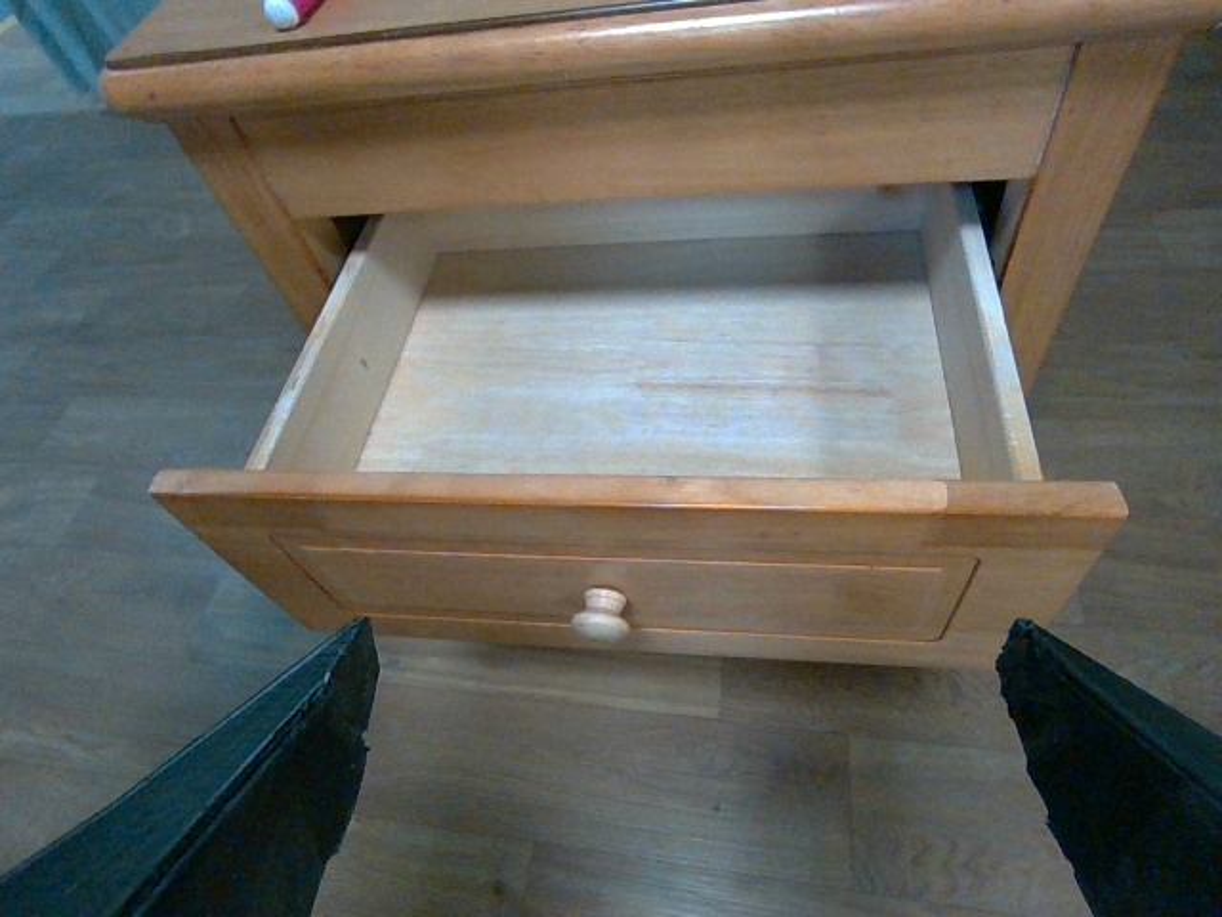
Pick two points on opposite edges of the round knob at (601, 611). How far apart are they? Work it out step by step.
True size ≈ 2.2 cm
Opposite edges: (598, 640), (604, 589)
Size in the image = √((604 - 598)² + (640 - 589)²) = 51 px
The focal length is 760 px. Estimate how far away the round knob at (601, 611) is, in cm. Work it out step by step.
Depth = focal length × true size / size in the image = 760 × 2.2 / 51 = 32.8 cm
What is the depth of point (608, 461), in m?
0.429
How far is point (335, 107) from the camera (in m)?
0.367
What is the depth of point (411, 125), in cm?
36.9
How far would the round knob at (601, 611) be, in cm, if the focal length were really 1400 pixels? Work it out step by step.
Depth = focal length × true size / size in the image = 1400 × 2.2 / 51 = 60.4 cm
